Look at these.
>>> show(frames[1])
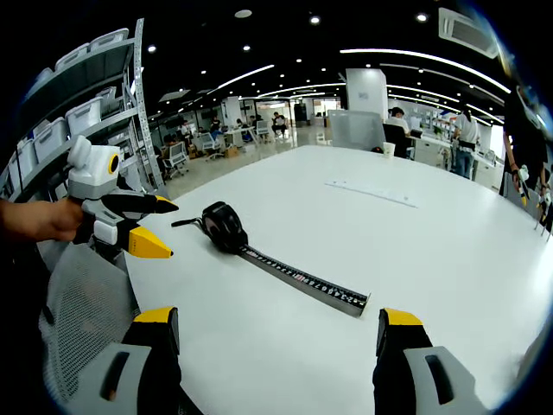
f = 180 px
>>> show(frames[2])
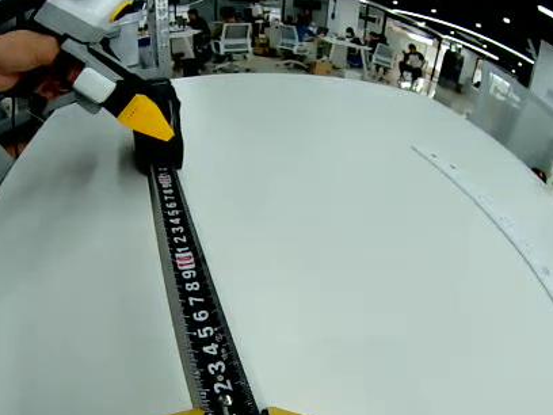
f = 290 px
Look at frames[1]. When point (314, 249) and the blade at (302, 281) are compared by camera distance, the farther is point (314, 249).
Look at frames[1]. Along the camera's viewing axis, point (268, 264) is two hundred eighty-two millimetres out.
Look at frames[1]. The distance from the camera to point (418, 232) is three hundred seven millimetres.
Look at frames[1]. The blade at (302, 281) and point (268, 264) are sixty-five millimetres apart.
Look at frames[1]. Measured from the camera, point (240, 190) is five hundred sixty-nine millimetres away.
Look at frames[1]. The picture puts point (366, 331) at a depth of one hundred seventy-three millimetres.
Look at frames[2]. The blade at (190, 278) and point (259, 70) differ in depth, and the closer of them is the blade at (190, 278).
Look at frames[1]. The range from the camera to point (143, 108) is six hundred twenty-nine millimetres.
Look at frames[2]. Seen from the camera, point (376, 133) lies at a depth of four hundred nine millimetres.
